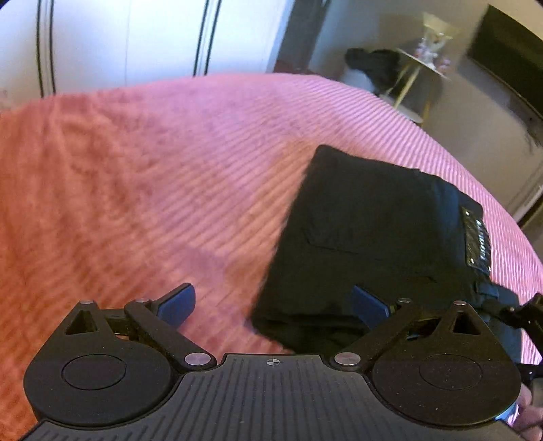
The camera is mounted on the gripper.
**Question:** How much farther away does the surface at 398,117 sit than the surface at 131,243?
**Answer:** 41.6 centimetres

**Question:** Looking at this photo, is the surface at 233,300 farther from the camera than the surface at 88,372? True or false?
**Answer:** true

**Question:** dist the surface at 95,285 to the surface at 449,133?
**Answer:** 220.9 centimetres

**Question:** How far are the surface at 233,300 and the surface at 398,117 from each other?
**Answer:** 69.1 centimetres

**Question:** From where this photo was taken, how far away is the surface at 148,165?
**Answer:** 27.2 centimetres

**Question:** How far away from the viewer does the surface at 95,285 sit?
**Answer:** 17.4 centimetres

